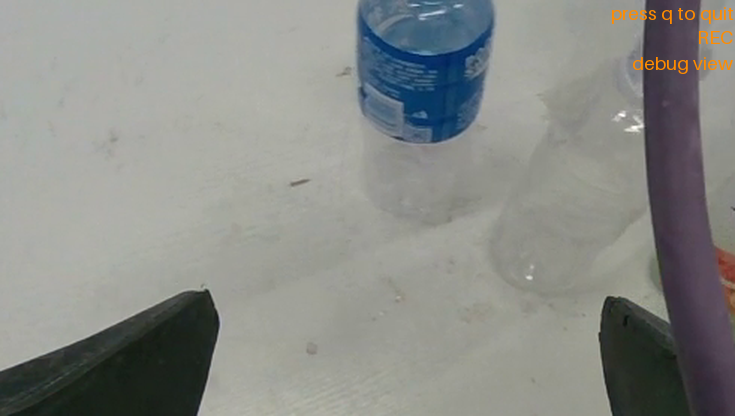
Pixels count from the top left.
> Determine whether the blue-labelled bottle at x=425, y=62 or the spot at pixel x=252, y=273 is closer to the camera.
The blue-labelled bottle at x=425, y=62.
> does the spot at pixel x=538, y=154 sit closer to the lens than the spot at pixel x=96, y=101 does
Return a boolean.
True
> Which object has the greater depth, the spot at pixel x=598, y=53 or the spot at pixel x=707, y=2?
The spot at pixel x=598, y=53.
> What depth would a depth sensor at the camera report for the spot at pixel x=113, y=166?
~427mm.
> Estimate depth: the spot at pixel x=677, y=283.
~77mm.
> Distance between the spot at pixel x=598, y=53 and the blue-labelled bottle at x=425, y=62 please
~262mm.
